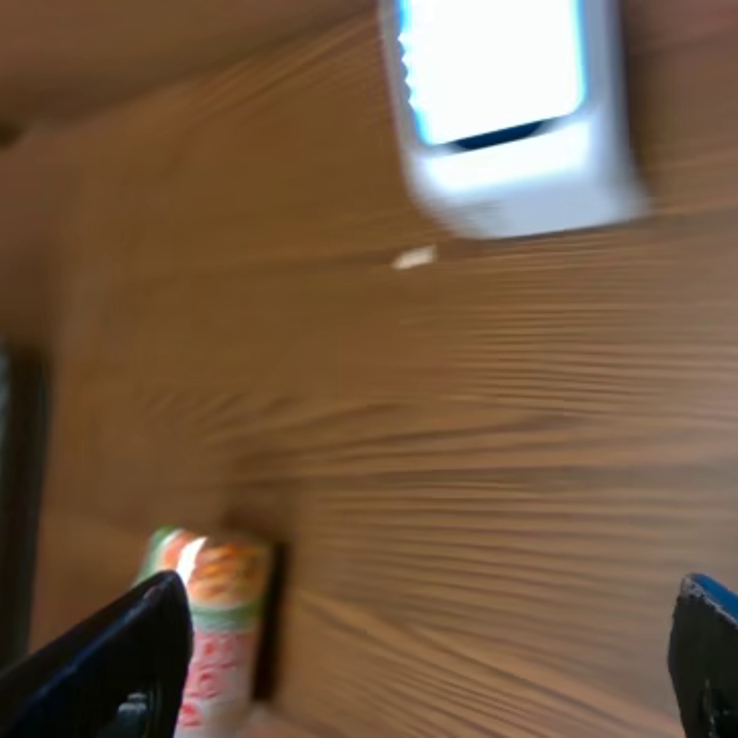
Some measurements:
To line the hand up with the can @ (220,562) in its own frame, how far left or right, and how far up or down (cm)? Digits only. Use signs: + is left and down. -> [12.2, 19.4]
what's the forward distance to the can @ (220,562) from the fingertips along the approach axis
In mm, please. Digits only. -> 232
